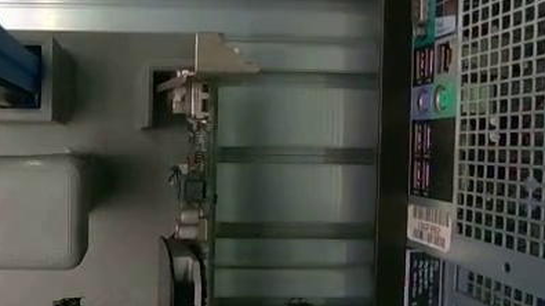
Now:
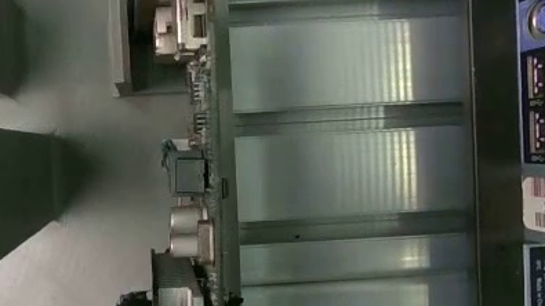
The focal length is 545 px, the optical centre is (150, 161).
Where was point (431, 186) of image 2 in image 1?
[350, 205]
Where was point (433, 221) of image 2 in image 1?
[348, 230]
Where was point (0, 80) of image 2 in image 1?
[62, 115]
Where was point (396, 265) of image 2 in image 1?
[323, 258]
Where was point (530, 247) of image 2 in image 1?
[410, 251]
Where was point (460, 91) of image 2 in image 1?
[372, 142]
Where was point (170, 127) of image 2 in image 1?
[174, 154]
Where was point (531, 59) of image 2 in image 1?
[417, 126]
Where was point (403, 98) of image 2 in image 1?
[336, 143]
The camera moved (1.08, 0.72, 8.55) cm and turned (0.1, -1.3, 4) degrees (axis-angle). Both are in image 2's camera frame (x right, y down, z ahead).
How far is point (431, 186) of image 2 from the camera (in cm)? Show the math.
Match in image 1: (350, 205)
Lens distortion: small
Corrected for the turn = (350, 205) rotated by (-0.1, 1.3, -4) degrees = (367, 192)
Disparity in x = 367 - 431 = -64 px
Pixels from centre = 367 - 150 = 217 px
Depth = (focal length · move right - pixels from centre · move ahead) / disparity = (545 · 1.08 - 217 · 8.55) / (-64) = (588.6 - 1855.35) / (-64) = -1266.75 / (-64) = 19.8 cm
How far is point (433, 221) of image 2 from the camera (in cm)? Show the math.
Match in image 1: (348, 230)
Lens distortion: small
Corrected for the turn = (348, 230) rotated by (-0.1, 1.3, -4) degrees = (367, 217)
Disparity in x = 367 - 433 = -66 px
Pixels from centre = 367 - 150 = 217 px
Depth = (focal length · move right - pixels from centre · move ahead) / disparity = (545 · 1.08 - 217 · 8.55) / (-66) = (588.6 - 1855.35) / (-66) = -1266.75 / (-66) = 19.2 cm
